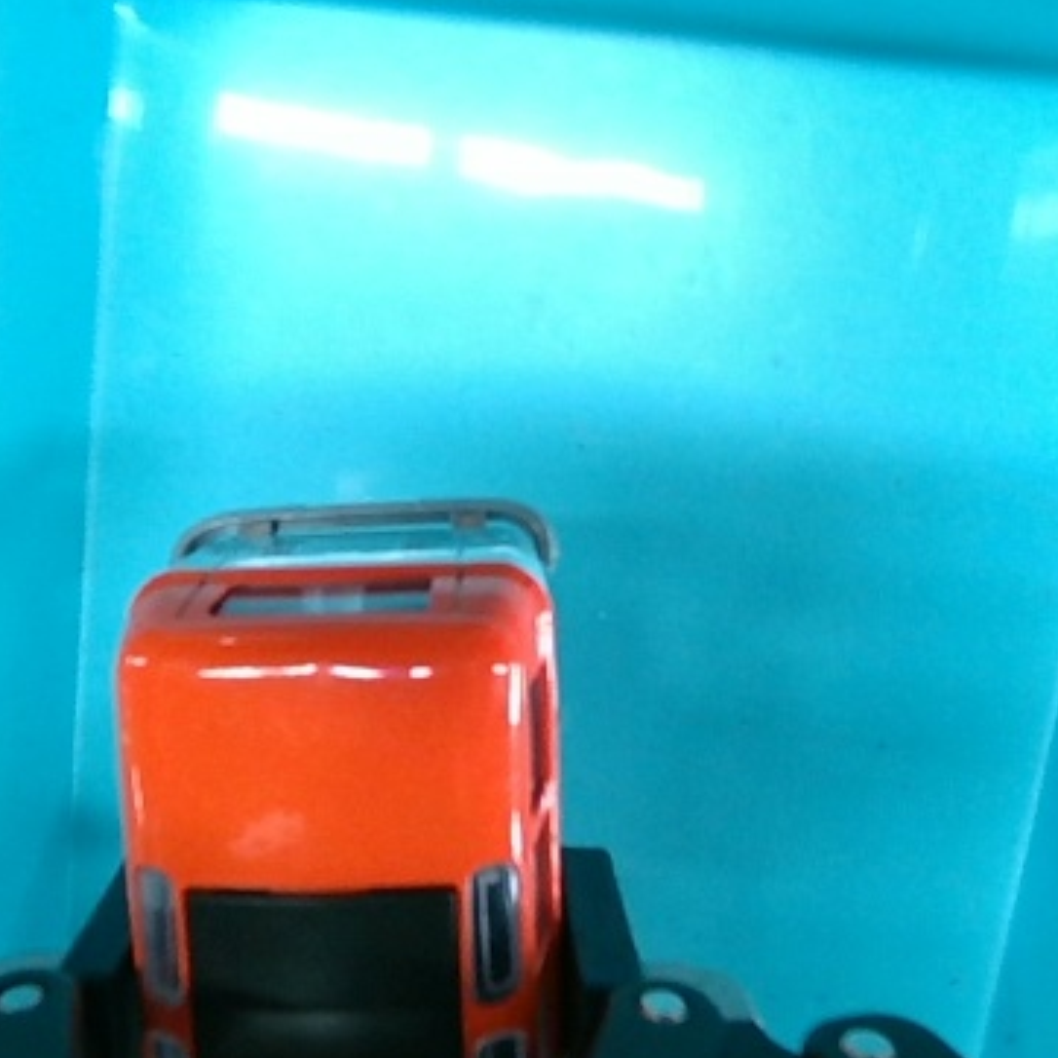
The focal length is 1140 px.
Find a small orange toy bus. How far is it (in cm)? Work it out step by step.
Position in the image: (334, 673)
Edge pixels: (129, 852), (556, 845)
Span in pixels = √((556 - 129)² + (852 - 845)²) = 427 px
Real span ≈ 4.5 cm
Distance = focal length × real span / span in pixels = 1140 × 4.5 / 427 = 12.0 cm
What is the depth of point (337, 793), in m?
0.113
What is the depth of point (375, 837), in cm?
11.3
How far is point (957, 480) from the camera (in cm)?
24.0
